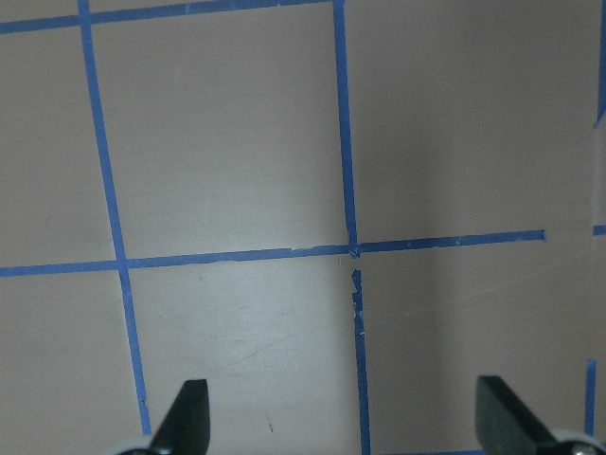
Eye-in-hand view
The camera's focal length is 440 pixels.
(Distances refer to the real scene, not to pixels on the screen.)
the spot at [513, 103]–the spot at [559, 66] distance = 5.2 centimeters.
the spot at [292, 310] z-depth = 45.7 centimeters.
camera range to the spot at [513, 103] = 41.4 centimeters.
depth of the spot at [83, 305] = 46.2 centimeters.
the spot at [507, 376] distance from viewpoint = 46.3 centimeters.
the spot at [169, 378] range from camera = 47.4 centimeters.
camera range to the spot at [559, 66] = 40.7 centimeters.
